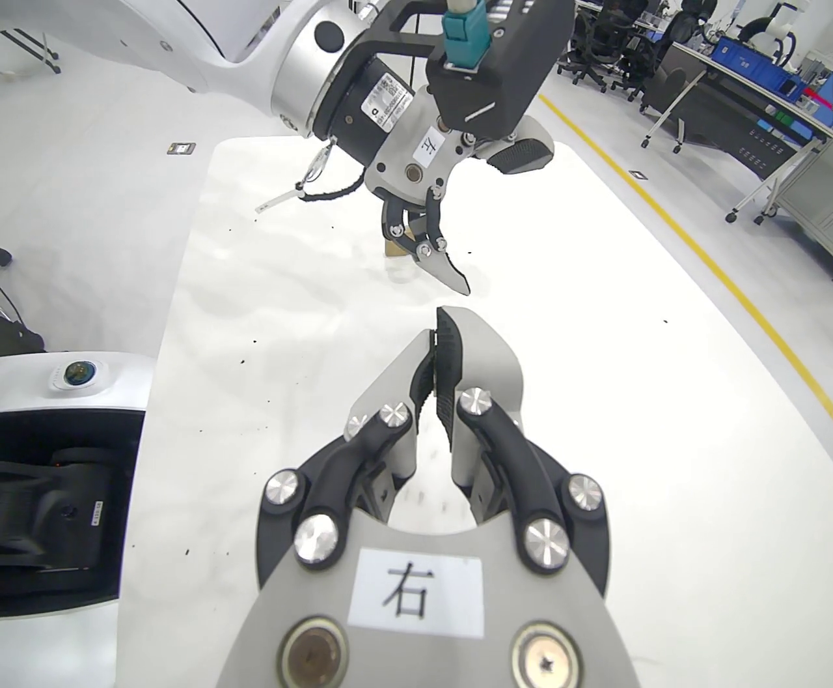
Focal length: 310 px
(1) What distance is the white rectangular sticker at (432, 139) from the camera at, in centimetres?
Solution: About 20.3 cm from the camera.
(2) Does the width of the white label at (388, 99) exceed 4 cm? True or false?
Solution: false
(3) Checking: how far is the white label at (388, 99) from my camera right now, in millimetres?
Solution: 184 mm from the camera.
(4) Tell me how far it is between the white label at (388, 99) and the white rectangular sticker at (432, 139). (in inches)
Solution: Around 1.4 in, point to point.
